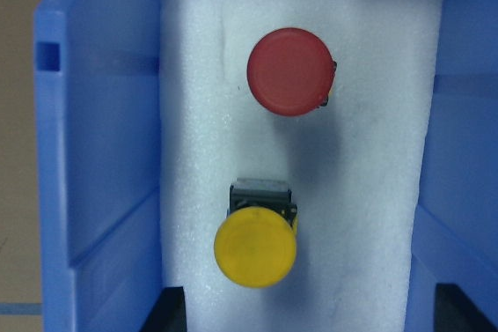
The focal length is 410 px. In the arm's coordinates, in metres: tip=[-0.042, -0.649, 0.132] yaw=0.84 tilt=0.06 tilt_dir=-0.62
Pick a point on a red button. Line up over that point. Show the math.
Red button: pixel (289, 70)
Where the gripper would land: (300, 255)
Offset right in the picture ≈ -0.006 m
Offset up in the picture ≈ 0.087 m
Picture right, in the arm's axes = (cos(yaw), sin(yaw)) = (cos(0.84), sin(0.84)) = (0.667, 0.745)
Picture up, in the arm's axes = (-sin(yaw), cos(yaw)) = (-0.745, 0.667)
Move = offset right × picture right + offset up × picture up = -0.006 × (0.667, 0.745) + 0.087 × (-0.745, 0.667) = (-0.069, 0.054) m
New position = tip + move = (-0.042, -0.649) + (-0.069, 0.054) = (-0.111, -0.595) m
Length of the move = √((-0.069)² + 0.054²) = 0.088 m
Lined up already (within 0.02 m)? 0.088 ≥ 0.02, so no
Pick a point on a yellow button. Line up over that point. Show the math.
Yellow button: pixel (256, 247)
Where the gripper would land: (300, 255)
Offset right in the picture ≈ -0.022 m
Offset up in the picture ≈ 0.005 m
Picture right, in the arm's axes = (cos(yaw), sin(yaw)) = (cos(0.84), sin(0.84)) = (0.667, 0.745)
Picture up, in the arm's axes = (-sin(yaw), cos(yaw)) = (-0.745, 0.667)
Move = offset right × picture right + offset up × picture up = -0.022 × (0.667, 0.745) + 0.005 × (-0.745, 0.667) = (-0.018, -0.013) m
New position = tip + move = (-0.042, -0.649) + (-0.018, -0.013) = (-0.060, -0.662) m
Length of the move = √((-0.018)² + (-0.013)²) = 0.022 m
Lined up already (within 0.02 m)? 0.022 ≥ 0.02, so no
